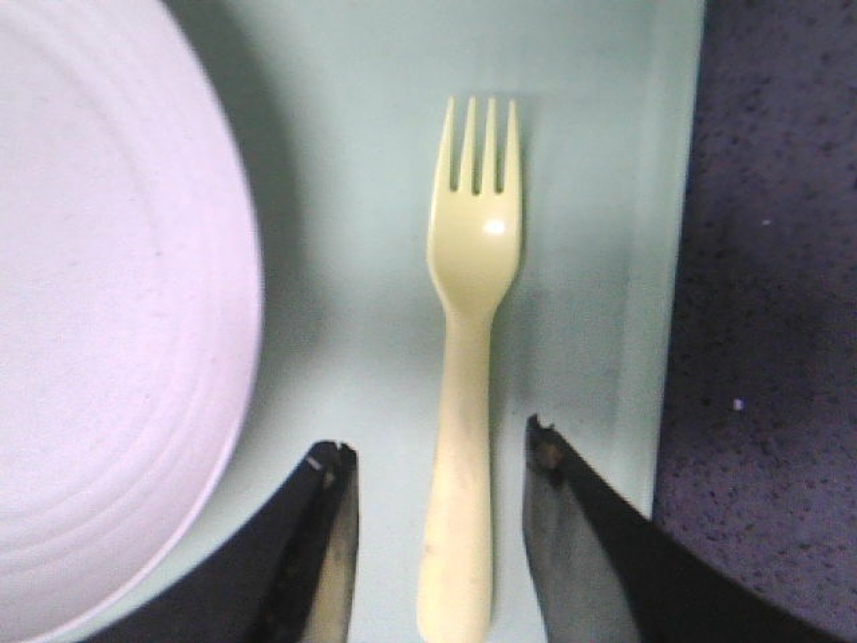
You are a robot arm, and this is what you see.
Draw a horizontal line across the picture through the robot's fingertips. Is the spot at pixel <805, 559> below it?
Yep.
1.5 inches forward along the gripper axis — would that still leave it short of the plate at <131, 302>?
Yep
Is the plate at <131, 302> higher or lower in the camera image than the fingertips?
In the camera image, the plate at <131, 302> appears higher than the fingertips.
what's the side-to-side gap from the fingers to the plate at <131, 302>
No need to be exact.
From here, 4 inches left.
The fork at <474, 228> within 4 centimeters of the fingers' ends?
Nope
